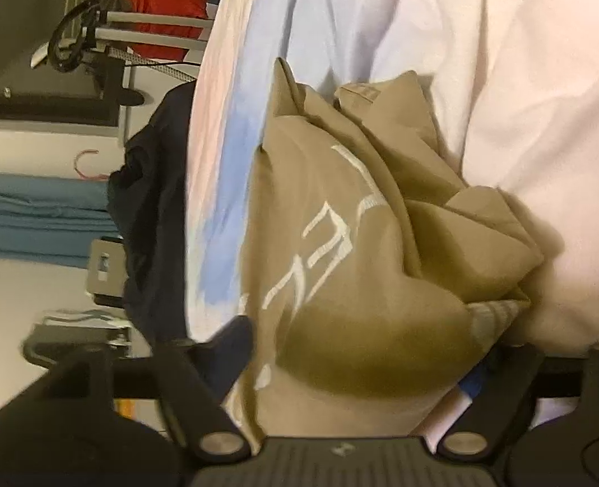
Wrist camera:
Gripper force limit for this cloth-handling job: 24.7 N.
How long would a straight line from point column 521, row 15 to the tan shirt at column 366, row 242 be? 90 mm
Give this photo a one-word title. Laundry
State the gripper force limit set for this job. 24.7 N
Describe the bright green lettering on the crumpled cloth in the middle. The lettering on the crumpled cloth is white or pale, not bright green.
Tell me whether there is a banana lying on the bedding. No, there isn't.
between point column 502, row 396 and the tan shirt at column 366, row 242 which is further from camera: the tan shirt at column 366, row 242
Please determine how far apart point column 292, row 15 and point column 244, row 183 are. 148 mm
